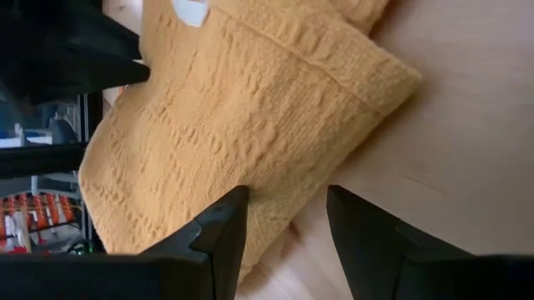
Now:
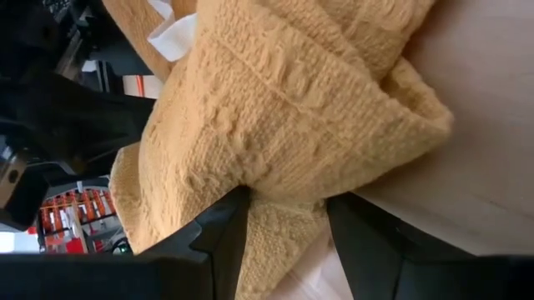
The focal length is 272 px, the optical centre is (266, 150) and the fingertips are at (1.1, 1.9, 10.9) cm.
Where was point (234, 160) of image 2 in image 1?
[247, 121]
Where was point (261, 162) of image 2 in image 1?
[270, 128]
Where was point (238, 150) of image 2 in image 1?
[253, 107]
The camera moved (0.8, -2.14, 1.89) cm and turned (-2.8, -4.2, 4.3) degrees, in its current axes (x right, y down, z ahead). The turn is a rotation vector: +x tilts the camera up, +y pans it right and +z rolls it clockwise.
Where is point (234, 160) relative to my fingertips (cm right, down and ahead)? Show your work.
Match in image 1: (247, 121)
Lens distortion: small
Corrected for the turn = (247, 121) rotated by (2.8, 4.2, -4.3) degrees = (264, 108)
Parallax in y = 108 - 160 = -52 px
Pixels from centre = 108 - 150 = -42 px
Depth = (focal length * move down - pixels from centre * move ahead) / parallax = (272 * (-2.14) - (-42) * 1.89) / (-52) = (-582.08 - (-79.38)) / (-52) = -502.7 / (-52) = 9.7 cm
Right of the camera = (x - centre x) * depth / focal length = (234 - 266) * 9.7 / 272 = -1.1 cm
Down from the camera = (y - centre y) * depth / focal length = (160 - 150) * 9.7 / 272 = 0.4 cm
From the fingertips = (right, down, depth) - fingertips = (-1.1, 0.4, 9.7) - (1.1, 1.9, 10.9) = (-2.2, -1.5, -1.2) cm
Between the fingers? no
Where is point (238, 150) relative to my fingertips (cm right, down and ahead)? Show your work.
Match in image 1: (253, 107)
Lens distortion: small
Corrected for the turn = (253, 107) rotated by (2.8, 4.2, -4.3) degrees = (269, 94)
Parallax in y = 94 - 150 = -56 px
Pixels from centre = 94 - 150 = -56 px
Depth = (focal length * move down - pixels from centre * move ahead) / parallax = (272 * (-2.14) - (-56) * 1.89) / (-56) = (-582.08 - (-105.84)) / (-56) = -476.24 / (-56) = 8.5 cm
Right of the camera = (x - centre x) * depth / focal length = (238 - 266) * 8.5 / 272 = -0.9 cm
Down from the camera = (y - centre y) * depth / focal length = (150 - 150) * 8.5 / 272 = 0.0 cm
From the fingertips = (right, down, depth) - fingertips = (-0.9, 0.0, 8.5) - (1.1, 1.9, 10.9) = (-2.0, -1.9, -2.4) cm
Between the fingers? no
